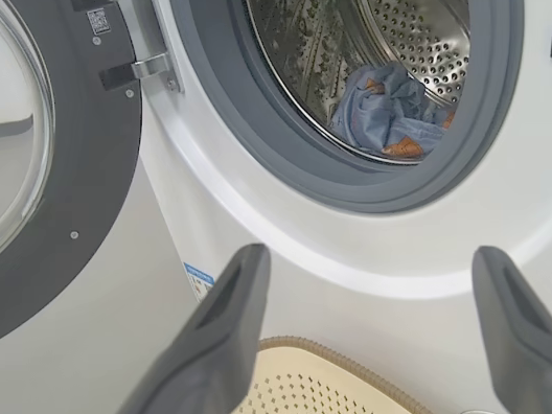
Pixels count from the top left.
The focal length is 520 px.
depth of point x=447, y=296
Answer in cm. 39 centimeters
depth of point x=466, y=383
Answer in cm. 42 centimeters
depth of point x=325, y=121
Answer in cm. 56 centimeters
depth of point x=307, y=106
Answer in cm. 55 centimeters
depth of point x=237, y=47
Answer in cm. 51 centimeters
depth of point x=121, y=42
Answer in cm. 49 centimeters
